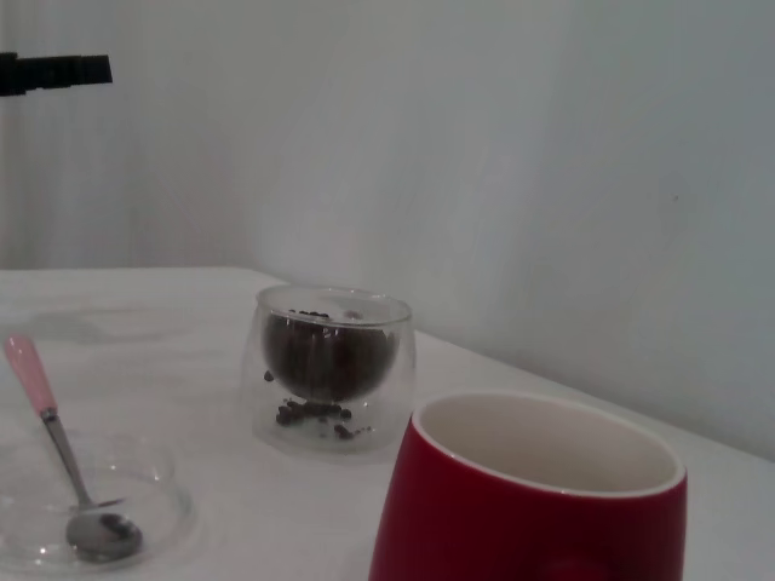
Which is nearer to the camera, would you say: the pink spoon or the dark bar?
the pink spoon
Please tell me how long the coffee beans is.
0.066 metres
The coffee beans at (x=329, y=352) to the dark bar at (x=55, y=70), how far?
0.281 metres
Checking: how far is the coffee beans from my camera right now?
0.377 metres
